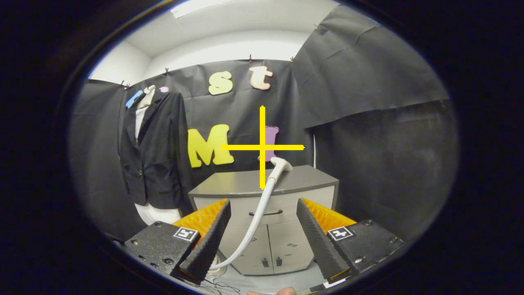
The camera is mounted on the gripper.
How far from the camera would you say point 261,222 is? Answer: 41.4 centimetres
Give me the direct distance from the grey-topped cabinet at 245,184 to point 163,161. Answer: 37.3 centimetres
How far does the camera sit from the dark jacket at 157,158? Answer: 41.8 centimetres
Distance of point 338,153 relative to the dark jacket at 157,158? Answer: 91.7 centimetres
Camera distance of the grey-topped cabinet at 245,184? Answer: 49.6 centimetres
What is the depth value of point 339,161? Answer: 67.6 centimetres
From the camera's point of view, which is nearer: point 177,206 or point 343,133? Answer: point 177,206
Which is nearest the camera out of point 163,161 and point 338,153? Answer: point 163,161
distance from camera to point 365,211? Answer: 42.9 centimetres
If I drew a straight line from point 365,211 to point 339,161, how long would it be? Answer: 37.7 centimetres
